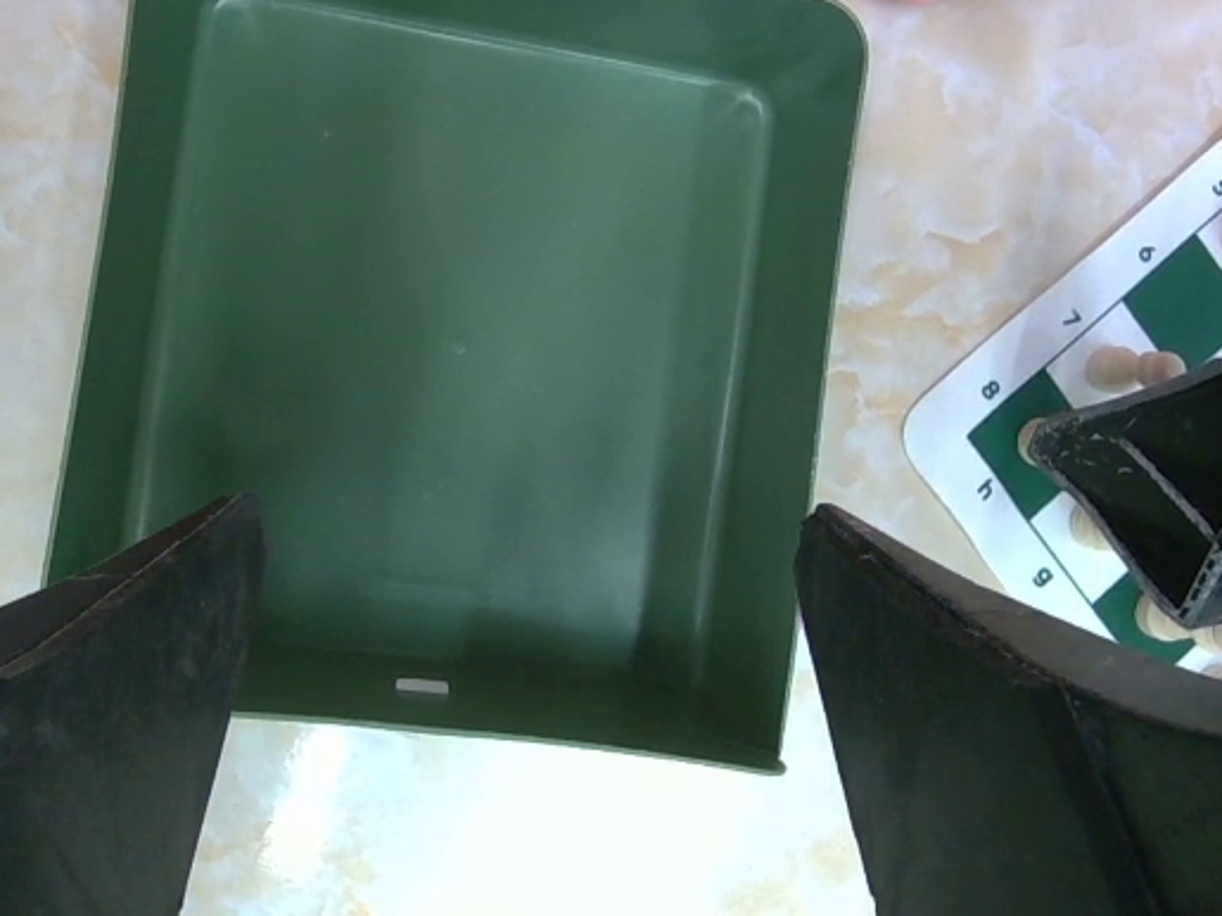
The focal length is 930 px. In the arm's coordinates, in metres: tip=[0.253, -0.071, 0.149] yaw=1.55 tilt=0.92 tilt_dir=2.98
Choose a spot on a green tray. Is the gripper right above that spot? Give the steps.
Green tray: pixel (475, 207)
Going straight down, the gripper lands at: (454, 487)
Offset right in the image: about 0.006 m
Offset up in the image: about 0.085 m
Image right, in the arm's axes = (cos(yaw), sin(yaw)) = (cos(1.55), sin(1.55)) = (0.021, 1.000)
Image up, in the arm's axes = (-sin(yaw), cos(yaw)) = (-1.000, 0.021)
Move = offset right * image right + offset up * image up = 0.006 * (0.021, 1.000) + 0.085 * (-1.000, 0.021) = (-0.085, 0.008) m
Target = tip + move = (0.253, -0.071) + (-0.085, 0.008) = (0.168, -0.063) m
Length of the move = sqrt((-0.085)^2 + 0.008^2) = 0.085 m
Lined up (within 0.02 m)? 0.085 >= 0.02, so no
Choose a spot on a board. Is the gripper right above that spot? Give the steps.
Board: pixel (1161, 288)
Going straight down, the gripper lands at: (454, 487)
Offset right in the image: about 0.241 m
Offset up in the image: about 0.064 m
Image right, in the arm's axes = (cos(yaw), sin(yaw)) = (cos(1.55), sin(1.55)) = (0.021, 1.000)
Image up, in the arm's axes = (-sin(yaw), cos(yaw)) = (-1.000, 0.021)
Move = offset right * image right + offset up * image up = 0.241 * (0.021, 1.000) + 0.064 * (-1.000, 0.021) = (-0.059, 0.242) m
Target = tip + move = (0.253, -0.071) + (-0.059, 0.242) = (0.194, 0.171) m
Length of the move = sqrt((-0.059)^2 + 0.242^2) = 0.249 m
Lined up (within 0.02 m)? 0.249 >= 0.02, so no
